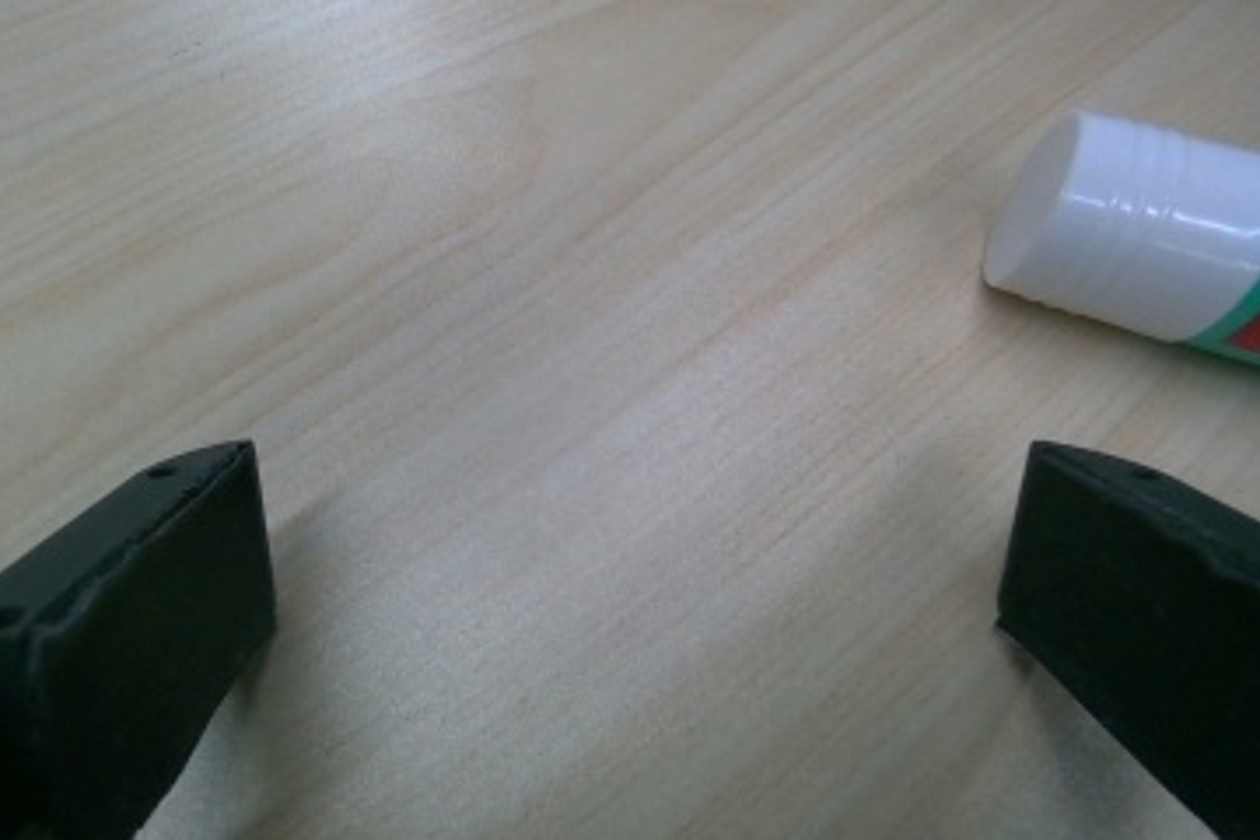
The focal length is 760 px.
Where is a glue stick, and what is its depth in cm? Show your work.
Position in the image: (1146, 229)
Edges: (1136, 329), (1187, 136)
Size in the image = √((1187 − 1136)² + (329 − 136)²) = 200 px
Physical size ≈ 2.6 cm
Depth = focal length × physical size / size in the image = 760 × 2.6 / 200 = 9.9 cm
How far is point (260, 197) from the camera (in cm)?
13.0
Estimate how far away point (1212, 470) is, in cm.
10.7
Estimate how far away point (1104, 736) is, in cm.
9.2
